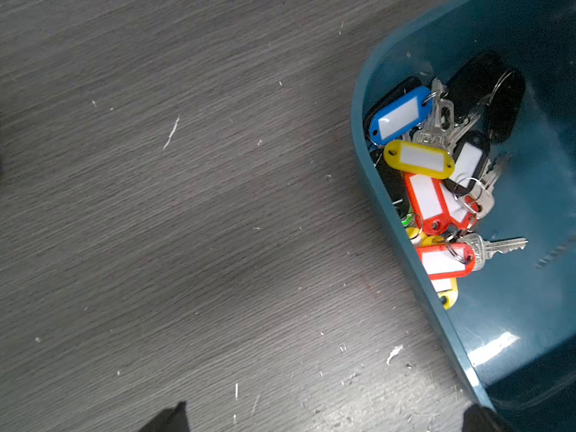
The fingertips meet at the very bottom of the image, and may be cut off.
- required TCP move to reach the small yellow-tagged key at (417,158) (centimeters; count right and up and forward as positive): (6.6, 5.4, 14.3)
